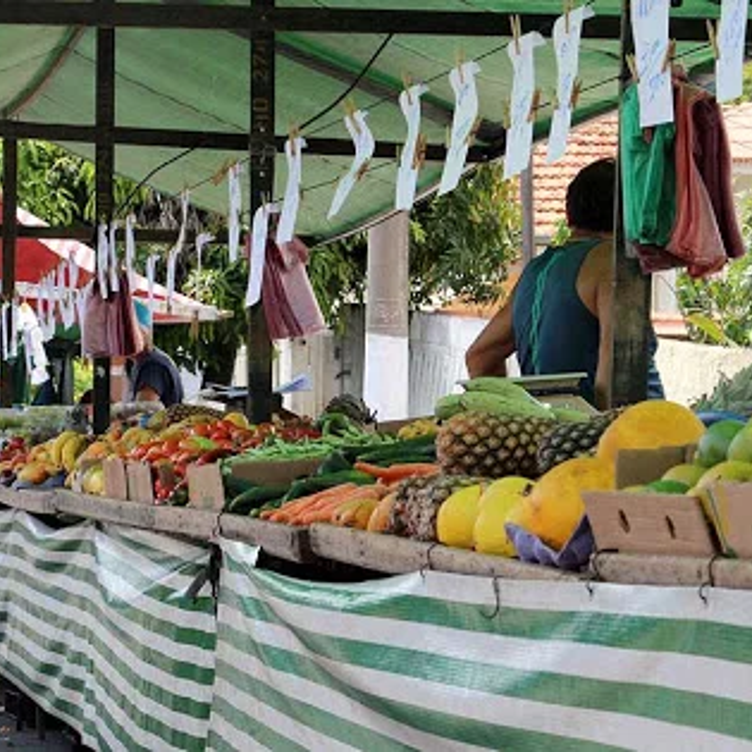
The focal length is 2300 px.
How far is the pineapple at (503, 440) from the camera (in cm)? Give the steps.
Opposite edges: (435, 439), (539, 448)
True size ≈ 31.9 cm
Apparent size = sqrt((539 - 435)^2 + (448 - 439)^2) = 104 px
Distance = focal length * true size / apparent size = 2300 * 31.9 / 104 = 705.5 cm
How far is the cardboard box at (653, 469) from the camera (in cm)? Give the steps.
Opposite edges: (615, 464), (690, 459)
True size ≈ 17.5 cm
Apparent size = sqrt((690 - 615)^2 + (464 - 459)^2) = 75 px
Distance = focal length * true size / apparent size = 2300 * 17.5 / 75 = 536.7 cm
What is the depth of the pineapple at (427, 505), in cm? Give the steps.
Opposite edges: (399, 483), (480, 482)
True size ≈ 22.0 cm
Apparent size = sqrt((480 - 399)^2 + (483 - 482)^2) = 81 px
Distance = focal length * true size / apparent size = 2300 * 22.0 / 81 = 624.7 cm
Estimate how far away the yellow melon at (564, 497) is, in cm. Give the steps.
Opposite edges: (600, 456), (532, 534)
True size ≈ 23.6 cm
Apparent size = sqrt((600 - 532)^2 + (534 - 456)^2) = 103 px
Distance = focal length * true size / apparent size = 2300 * 23.6 / 103 = 527.0 cm
